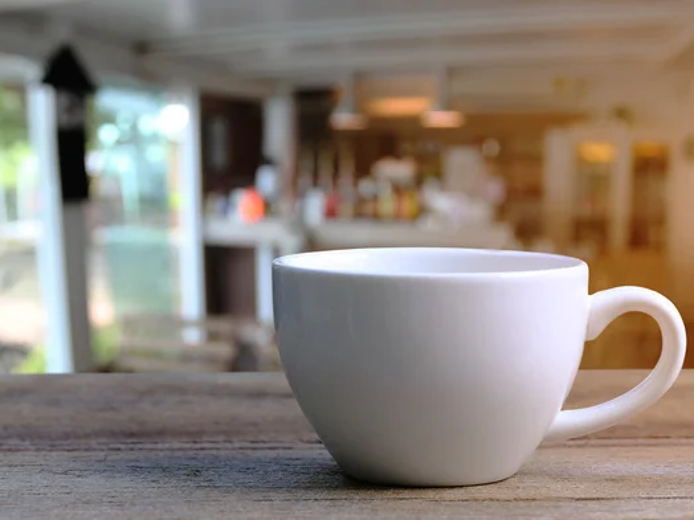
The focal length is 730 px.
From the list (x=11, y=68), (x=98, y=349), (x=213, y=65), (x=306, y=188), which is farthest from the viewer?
(x=306, y=188)

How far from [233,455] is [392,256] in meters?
0.13

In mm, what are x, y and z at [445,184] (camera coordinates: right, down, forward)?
(740, -566, 5449)

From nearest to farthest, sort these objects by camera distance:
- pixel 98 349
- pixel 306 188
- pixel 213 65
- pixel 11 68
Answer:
pixel 11 68 < pixel 98 349 < pixel 213 65 < pixel 306 188

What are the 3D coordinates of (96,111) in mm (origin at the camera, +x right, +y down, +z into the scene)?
(-1184, -700, 3447)

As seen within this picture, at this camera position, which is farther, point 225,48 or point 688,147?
point 688,147

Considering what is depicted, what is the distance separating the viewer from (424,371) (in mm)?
284

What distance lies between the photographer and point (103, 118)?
11.6ft

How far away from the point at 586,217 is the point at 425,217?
4.61 feet

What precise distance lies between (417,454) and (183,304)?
13.9 ft

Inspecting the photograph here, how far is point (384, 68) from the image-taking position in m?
4.32

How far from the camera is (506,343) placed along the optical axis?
287mm

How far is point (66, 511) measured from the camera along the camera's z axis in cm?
28

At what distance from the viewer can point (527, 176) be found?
220 inches

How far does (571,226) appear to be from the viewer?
16.0 feet

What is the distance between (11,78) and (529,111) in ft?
11.0

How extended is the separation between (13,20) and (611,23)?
2370 mm

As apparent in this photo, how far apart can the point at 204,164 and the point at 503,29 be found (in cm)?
204

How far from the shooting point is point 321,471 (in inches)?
13.2

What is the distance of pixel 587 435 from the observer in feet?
1.31

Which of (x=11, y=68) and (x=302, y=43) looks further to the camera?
(x=302, y=43)

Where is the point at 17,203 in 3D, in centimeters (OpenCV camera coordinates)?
(-134, -23, 298)

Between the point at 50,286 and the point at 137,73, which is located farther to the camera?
the point at 137,73
